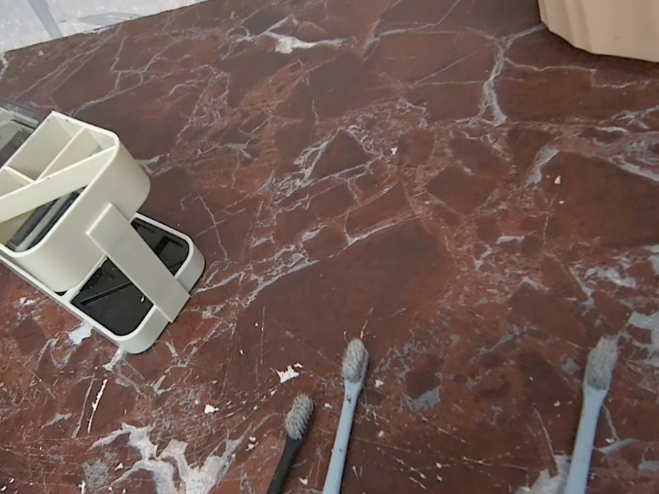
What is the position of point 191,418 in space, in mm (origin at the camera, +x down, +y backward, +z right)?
(95, -283, -83)

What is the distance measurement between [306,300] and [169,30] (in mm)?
360

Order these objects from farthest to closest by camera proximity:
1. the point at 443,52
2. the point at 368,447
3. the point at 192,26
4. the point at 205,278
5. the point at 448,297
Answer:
the point at 192,26 > the point at 443,52 > the point at 205,278 > the point at 448,297 > the point at 368,447

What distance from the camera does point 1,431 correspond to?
30.1cm

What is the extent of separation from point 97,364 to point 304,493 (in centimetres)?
16.1

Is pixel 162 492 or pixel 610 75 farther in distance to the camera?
pixel 610 75

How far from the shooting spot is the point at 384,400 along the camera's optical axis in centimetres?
27.0

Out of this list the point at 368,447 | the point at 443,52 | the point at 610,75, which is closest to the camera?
the point at 368,447

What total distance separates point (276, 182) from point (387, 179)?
0.267 ft

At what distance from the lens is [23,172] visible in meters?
0.266

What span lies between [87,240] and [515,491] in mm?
236

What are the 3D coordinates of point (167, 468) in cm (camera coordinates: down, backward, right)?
(11.8, -26.9, -9.3)

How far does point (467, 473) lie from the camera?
245 millimetres

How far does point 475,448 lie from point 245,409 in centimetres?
12.2

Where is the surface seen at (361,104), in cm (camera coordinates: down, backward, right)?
(-10.4, -39.2, 2.2)

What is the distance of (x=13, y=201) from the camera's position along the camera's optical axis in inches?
9.64

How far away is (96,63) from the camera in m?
0.512

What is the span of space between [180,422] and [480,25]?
356mm

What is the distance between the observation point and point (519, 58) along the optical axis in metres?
0.381

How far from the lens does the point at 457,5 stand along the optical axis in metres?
0.429

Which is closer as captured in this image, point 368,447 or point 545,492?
point 545,492

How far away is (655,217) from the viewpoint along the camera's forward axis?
297 millimetres

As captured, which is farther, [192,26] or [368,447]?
[192,26]
